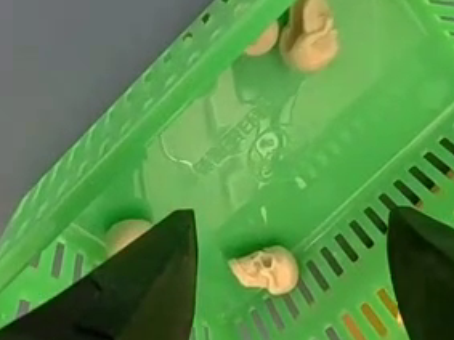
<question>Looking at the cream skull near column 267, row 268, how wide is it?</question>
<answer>My estimate is 2 centimetres.</answer>
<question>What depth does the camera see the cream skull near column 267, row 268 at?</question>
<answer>It's 17 centimetres away.</answer>
